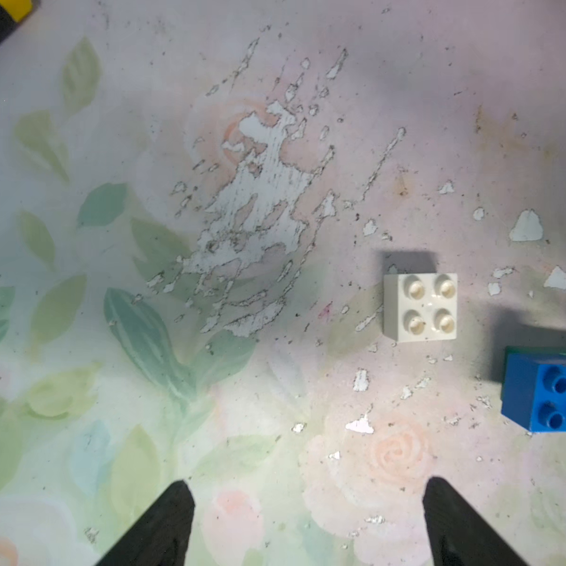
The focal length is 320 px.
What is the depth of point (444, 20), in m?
0.164
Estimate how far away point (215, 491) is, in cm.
16.9
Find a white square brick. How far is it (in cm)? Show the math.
Position in the image: (421, 307)
Opposite edges: (383, 307), (457, 307)
Size in pixels = 457 - 383 = 74 px
Real size ~ 3.6 cm
Depth = focal length * real size / size in pixels = 320 * 3.6 / 74 = 15.6 cm
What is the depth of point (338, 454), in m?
0.177
